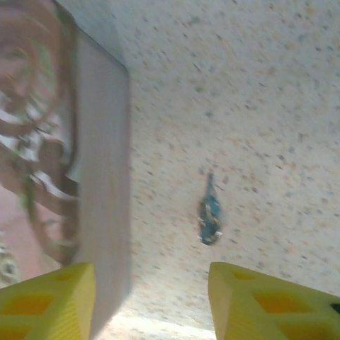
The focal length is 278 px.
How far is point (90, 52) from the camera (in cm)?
13.4
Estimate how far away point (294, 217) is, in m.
0.164
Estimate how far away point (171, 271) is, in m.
0.188
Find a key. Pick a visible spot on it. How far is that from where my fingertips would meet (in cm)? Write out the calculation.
Where the fingertips would meet: pixel (151, 275), depth ≈ 9.3 cm
Key: pixel (209, 213), depth ≈ 17.9 cm
Forward = object depth - fingertip depth = 17.9 - 9.3 = 8.6 cm
Right of the fingertips ≈ 3.9 cm
Down from the fingertips ≈ -0.8 cm
Straight-line distance = sqrt(forward^2 + right^2 + down^2) = sqrt(8.6^2 + 3.9^2 + (-0.8)^2) = 9.5 cm
